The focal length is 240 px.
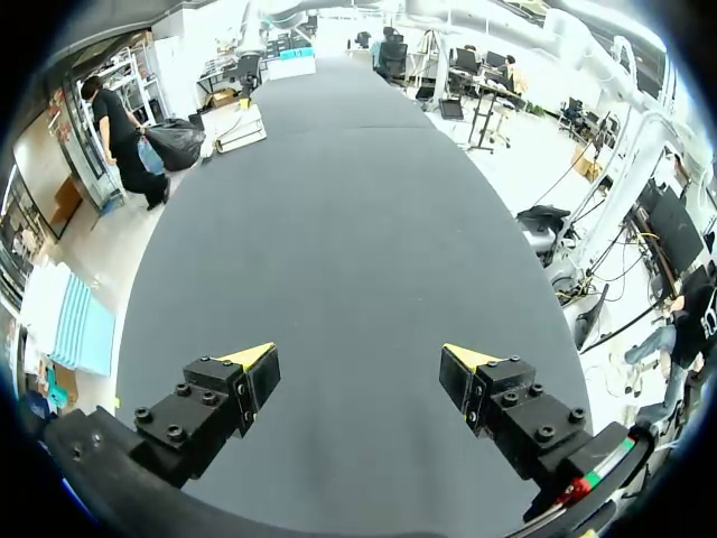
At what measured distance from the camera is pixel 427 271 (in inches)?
11.92

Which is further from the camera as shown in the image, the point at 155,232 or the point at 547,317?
the point at 155,232

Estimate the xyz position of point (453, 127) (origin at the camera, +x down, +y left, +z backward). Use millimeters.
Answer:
(-1275, -864, -1764)

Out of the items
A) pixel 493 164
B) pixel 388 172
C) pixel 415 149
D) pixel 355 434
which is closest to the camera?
pixel 355 434

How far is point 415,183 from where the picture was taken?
410 millimetres

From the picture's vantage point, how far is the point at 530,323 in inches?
10.04

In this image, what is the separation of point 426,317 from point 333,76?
4.771 feet

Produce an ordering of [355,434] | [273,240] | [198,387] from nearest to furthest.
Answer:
[198,387]
[355,434]
[273,240]

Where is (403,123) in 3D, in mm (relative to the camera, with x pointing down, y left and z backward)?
(-409, -130, -580)

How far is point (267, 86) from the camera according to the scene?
3.381 feet

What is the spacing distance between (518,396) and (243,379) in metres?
0.099

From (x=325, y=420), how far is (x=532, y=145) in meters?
3.879

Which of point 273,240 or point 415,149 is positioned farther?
point 415,149

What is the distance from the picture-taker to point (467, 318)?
0.868ft

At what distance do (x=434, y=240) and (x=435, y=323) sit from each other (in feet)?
0.419

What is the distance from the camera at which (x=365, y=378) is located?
0.229 m

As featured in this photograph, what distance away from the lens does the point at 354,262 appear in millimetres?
311

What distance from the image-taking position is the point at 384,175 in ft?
1.390

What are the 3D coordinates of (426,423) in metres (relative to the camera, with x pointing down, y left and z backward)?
(0.160, -0.070, -0.199)

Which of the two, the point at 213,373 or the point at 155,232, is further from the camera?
the point at 155,232

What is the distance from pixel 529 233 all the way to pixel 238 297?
3.918 feet

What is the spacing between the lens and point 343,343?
0.250 m

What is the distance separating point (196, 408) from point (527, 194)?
2.349 meters
